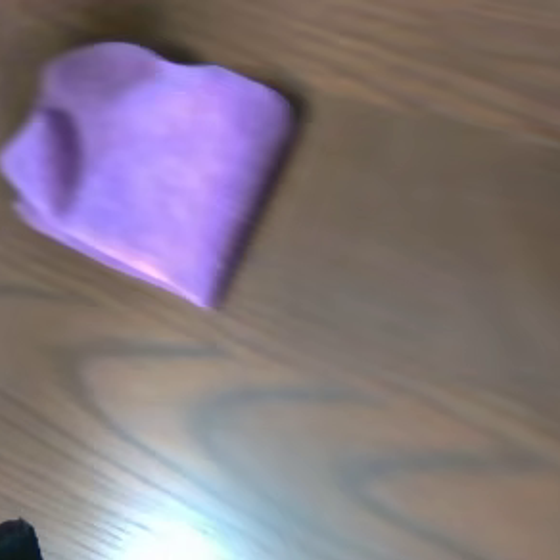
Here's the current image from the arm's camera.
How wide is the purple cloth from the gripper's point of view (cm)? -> ~15.2 centimeters
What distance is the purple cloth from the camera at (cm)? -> ~37.7 centimeters
